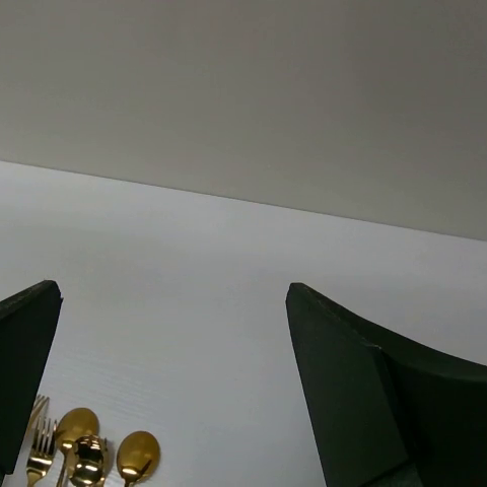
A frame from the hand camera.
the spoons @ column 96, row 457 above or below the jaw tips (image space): below
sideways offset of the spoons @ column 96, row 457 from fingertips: 7.9 centimeters to the left
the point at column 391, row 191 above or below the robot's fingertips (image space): above
